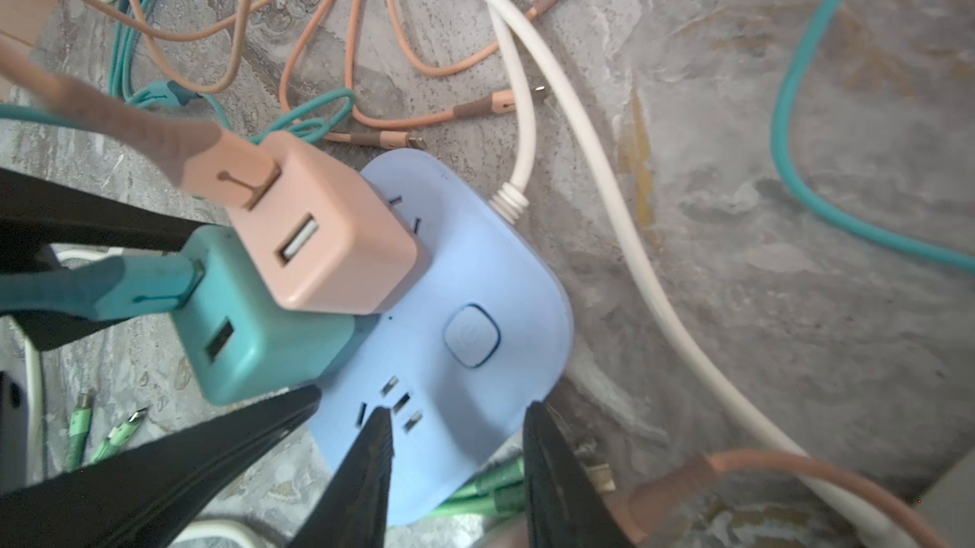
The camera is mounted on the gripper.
### Which direction, left or right, would you tug the teal plug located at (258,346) to get it farther from the middle of the image?
A: left B: right
A

### If someone looks at this photo as it is, which side, left or right, should they search for the teal plug?
A: right B: left
B

